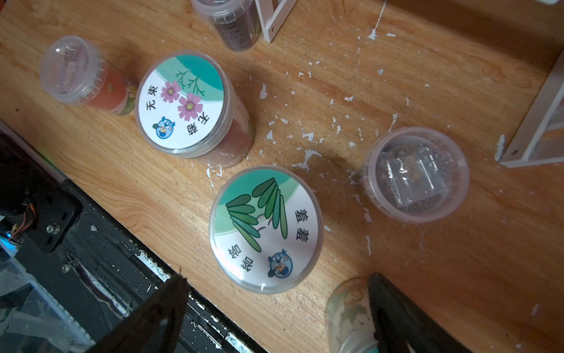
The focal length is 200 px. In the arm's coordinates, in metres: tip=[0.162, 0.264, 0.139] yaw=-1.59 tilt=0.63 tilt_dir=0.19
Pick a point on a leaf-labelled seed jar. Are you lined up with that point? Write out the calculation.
Leaf-labelled seed jar: pixel (265, 229)
Spot straight below the gripper: (286, 261)
Error right in the image ≈ -0.015 m
Error up in the image ≈ 0.019 m
Image right, in the arm's axes = (cos(yaw), sin(yaw)) = (cos(-1.59), sin(-1.59)) = (-0.019, -1.000)
Image up, in the arm's axes = (-sin(yaw), cos(yaw)) = (1.000, -0.019)
Move = error right · image right + error up · image up = -0.015 · (-0.019, -1.000) + 0.019 · (1.000, -0.019) = (0.019, 0.015) m
Target = tip + move = (0.162, 0.264) + (0.019, 0.015) = (0.181, 0.279) m
Length of the move = √(0.019² + 0.015²) = 0.024 m
Lined up (within 0.02 m)? 0.024 ≥ 0.02, so no
